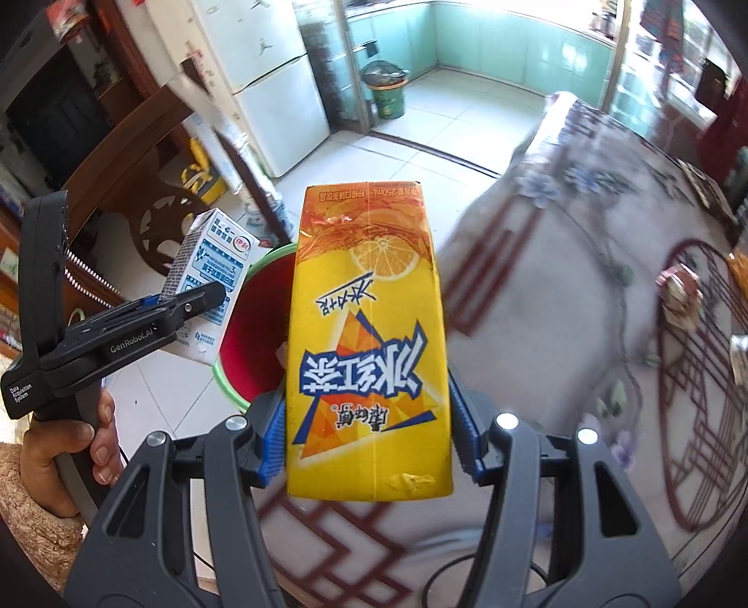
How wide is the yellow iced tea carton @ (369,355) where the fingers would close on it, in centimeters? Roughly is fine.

Around 5 centimeters

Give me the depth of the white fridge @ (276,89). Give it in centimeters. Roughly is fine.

Around 115 centimeters

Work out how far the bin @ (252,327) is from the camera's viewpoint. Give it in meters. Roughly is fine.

Around 0.43 meters

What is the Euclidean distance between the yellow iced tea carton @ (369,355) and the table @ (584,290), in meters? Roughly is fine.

Around 0.25 meters

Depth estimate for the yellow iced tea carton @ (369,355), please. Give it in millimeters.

Around 95 millimeters

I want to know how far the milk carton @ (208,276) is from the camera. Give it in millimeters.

Around 184 millimeters

